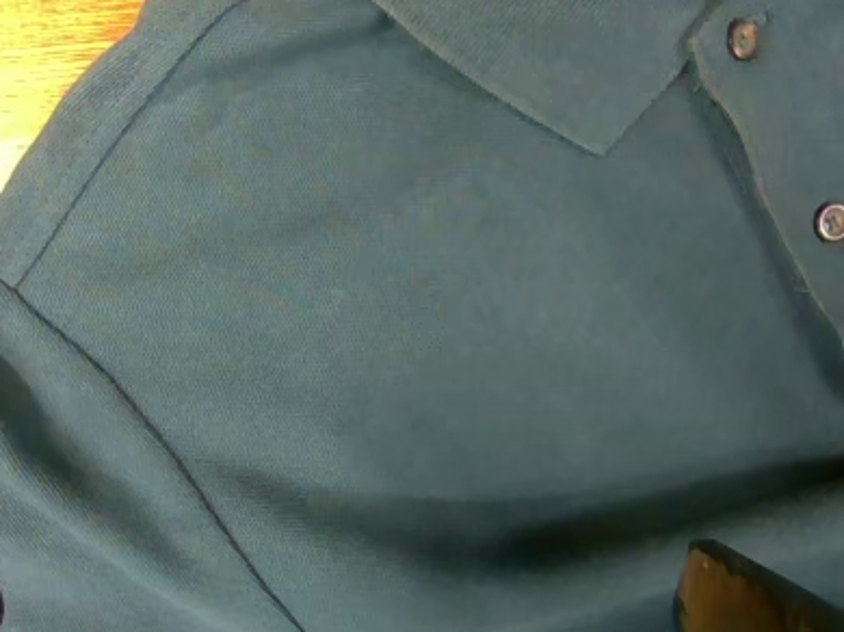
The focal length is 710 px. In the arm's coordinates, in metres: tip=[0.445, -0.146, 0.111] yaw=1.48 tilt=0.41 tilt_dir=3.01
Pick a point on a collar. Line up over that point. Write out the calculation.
Collar: at (550, 14)
Spot straight below the gripper: (332, 427)
Error right in the picture ≈ 0.055 m
Error up in the picture ≈ 0.110 m
Picture right, in the arm's axes = (cos(yaw), sin(yaw)) = (cos(1.48), sin(1.48)) = (0.091, 0.996)
Picture up, in the arm's axes = (-sin(yaw), cos(yaw)) = (-0.996, 0.091)
Move = error right × picture right + error up × picture up = 0.055 × (0.091, 0.996) + 0.110 × (-0.996, 0.091) = (-0.105, 0.065) m
Goal = tip + move = (0.445, -0.146) + (-0.105, 0.065) = (0.340, -0.081) m
Distance to move = √((-0.105)² + 0.065²) = 0.123 m
Lined up before the move (within 0.02 m)? 0.123 ≥ 0.02, so no
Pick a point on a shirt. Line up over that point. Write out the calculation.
Shirt: at (416, 321)
Spot straight below the gripper: (332, 427)
Error right in the picture ≈ 0.023 m
Error up in the picture ≈ 0.030 m
Picture right, in the arm's axes = (cos(yaw), sin(yaw)) = (cos(1.48), sin(1.48)) = (0.091, 0.996)
Picture up, in the arm's axes = (-sin(yaw), cos(yaw)) = (-0.996, 0.091)
Move = error right × picture right + error up × picture up = 0.023 × (0.091, 0.996) + 0.030 × (-0.996, 0.091) = (-0.028, 0.026) m
Goal = tip + move = (0.445, -0.146) + (-0.028, 0.026) = (0.417, -0.120) m
Distance to move = √((-0.028)² + 0.026²) = 0.038 m
Lined up before the move (within 0.02 m)? 0.038 ≥ 0.02, so no
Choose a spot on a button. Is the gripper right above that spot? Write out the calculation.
Button: at (834, 217)
Spot straight below the gripper: (332, 427)
Error right in the picture ≈ 0.130 m
Error up in the picture ≈ 0.059 m
Picture right, in the arm's axes = (cos(yaw), sin(yaw)) = (cos(1.48), sin(1.48)) = (0.091, 0.996)
Picture up, in the arm's axes = (-sin(yaw), cos(yaw)) = (-0.996, 0.091)
Move = error right × picture right + error up × picture up = 0.130 × (0.091, 0.996) + 0.059 × (-0.996, 0.091) = (-0.047, 0.135) m
Goal = tip + move = (0.445, -0.146) + (-0.047, 0.135) = (0.398, -0.011) m
Distance to move = √((-0.047)² + 0.135²) = 0.143 m
Lined up (within 0.02 m)? 0.143 ≥ 0.02, so no
